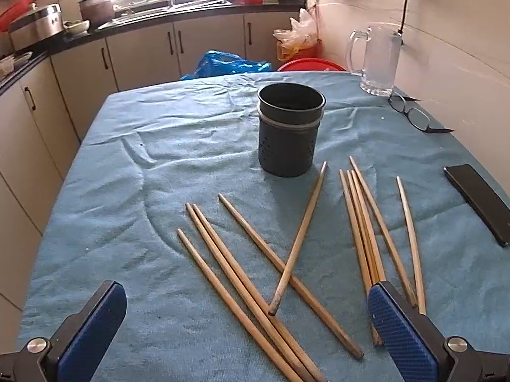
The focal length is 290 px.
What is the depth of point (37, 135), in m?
1.069
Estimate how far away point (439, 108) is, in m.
0.606
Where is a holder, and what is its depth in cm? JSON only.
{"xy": [290, 133], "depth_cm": 31.9}
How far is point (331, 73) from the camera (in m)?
0.653
